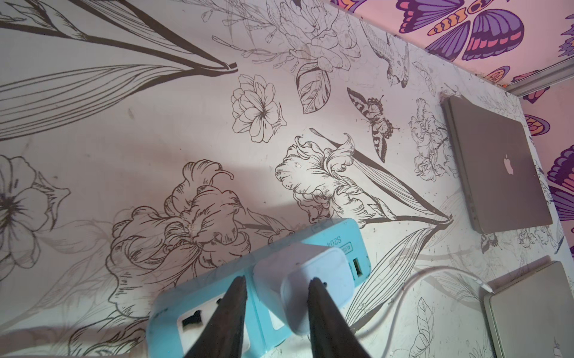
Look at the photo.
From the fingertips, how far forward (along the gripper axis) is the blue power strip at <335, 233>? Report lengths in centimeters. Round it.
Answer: About 6 cm.
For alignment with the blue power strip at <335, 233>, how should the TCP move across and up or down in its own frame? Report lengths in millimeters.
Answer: To line the gripper up with the blue power strip at <335, 233> in its own frame, it should move 47 mm right and 24 mm down.
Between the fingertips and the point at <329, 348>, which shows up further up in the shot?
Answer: The fingertips are further up in the shot.
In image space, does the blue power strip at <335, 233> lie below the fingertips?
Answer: No.
